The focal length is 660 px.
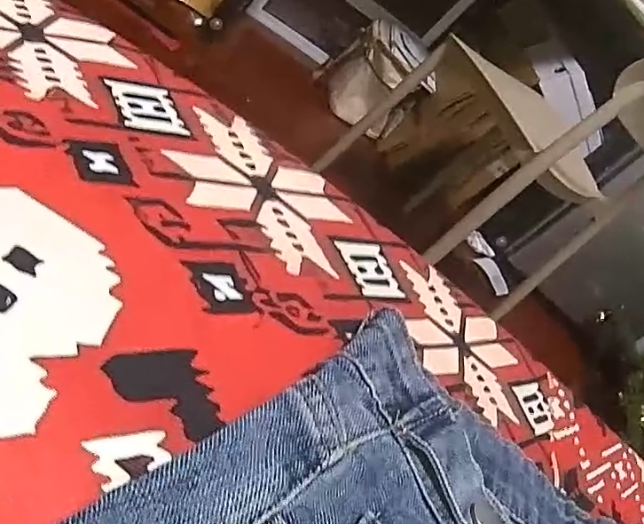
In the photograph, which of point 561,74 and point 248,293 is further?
point 561,74

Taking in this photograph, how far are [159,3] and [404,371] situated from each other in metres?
1.475

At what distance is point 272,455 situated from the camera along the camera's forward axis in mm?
192

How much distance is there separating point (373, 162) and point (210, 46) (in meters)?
0.485

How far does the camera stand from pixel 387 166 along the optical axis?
1.682 m

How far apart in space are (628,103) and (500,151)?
2.601 ft

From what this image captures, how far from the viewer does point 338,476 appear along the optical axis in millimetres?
207

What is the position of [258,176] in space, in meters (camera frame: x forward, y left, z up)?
(0.308, 0.029, 0.040)

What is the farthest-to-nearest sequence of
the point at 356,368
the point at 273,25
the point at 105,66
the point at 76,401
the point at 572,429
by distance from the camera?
the point at 273,25 > the point at 572,429 > the point at 105,66 > the point at 356,368 > the point at 76,401

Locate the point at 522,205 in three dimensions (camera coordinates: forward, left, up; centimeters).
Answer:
(171.8, -53.7, 16.5)

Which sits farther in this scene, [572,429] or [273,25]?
[273,25]

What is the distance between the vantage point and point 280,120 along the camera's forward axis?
4.890ft

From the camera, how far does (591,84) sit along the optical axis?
1510 mm

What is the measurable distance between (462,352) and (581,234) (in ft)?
3.352

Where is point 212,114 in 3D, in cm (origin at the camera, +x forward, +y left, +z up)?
(31.6, 5.2, 7.3)

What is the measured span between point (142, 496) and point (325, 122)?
1521mm

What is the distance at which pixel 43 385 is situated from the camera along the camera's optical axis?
0.170 metres

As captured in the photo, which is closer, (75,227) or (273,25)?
(75,227)

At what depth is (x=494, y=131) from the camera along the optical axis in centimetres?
152.9

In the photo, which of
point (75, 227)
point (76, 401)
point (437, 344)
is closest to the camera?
point (76, 401)

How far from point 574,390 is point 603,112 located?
89.4cm

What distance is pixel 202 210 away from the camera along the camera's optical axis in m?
0.265

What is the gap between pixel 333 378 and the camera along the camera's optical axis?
0.228 meters
